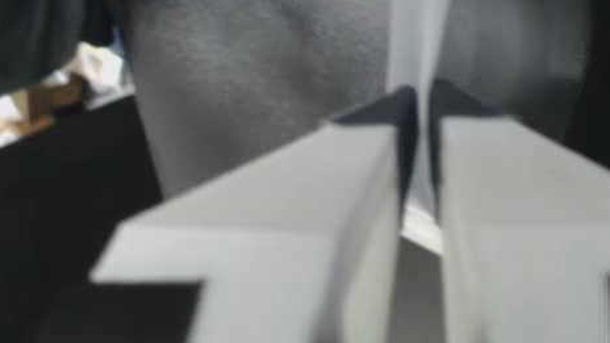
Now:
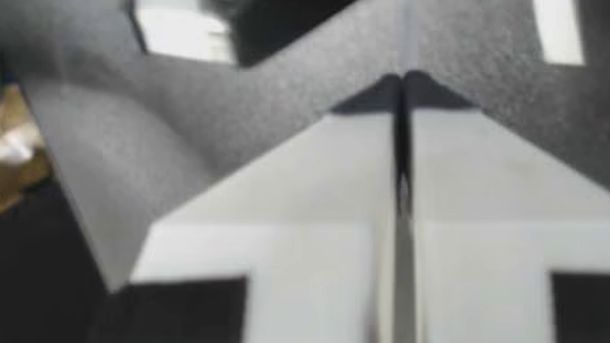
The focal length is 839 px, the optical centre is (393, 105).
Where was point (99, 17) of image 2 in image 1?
[228, 51]
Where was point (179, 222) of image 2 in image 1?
on the gripper
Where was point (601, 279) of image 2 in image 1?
on the gripper
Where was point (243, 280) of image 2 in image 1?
on the gripper
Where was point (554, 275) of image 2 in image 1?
on the gripper
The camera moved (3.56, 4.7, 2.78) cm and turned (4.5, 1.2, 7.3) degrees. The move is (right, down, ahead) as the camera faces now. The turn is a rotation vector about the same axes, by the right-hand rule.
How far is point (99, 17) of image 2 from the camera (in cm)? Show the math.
Same point in image 1: (228, 51)
Lens distortion: small
With the camera's turn undone = (228, 51) rotated by (-4.5, -1.2, -7.3) degrees = (209, 139)
Shift in y = 139 - 17 = 122 px
Pixels from centre = 139 - 105 = 34 px
Depth = (focal length * move down - pixels from centre * move ahead) / shift = (839 * 4.7 - 34 * 2.78) / 122 = (3943.3 - 94.52) / 122 = 3848.78 / 122 = 31.5 cm
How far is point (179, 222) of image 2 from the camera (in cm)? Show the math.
Same point in image 1: it moves with the camera, so can't triangulate
Depth by eye ≈ 7.0 cm
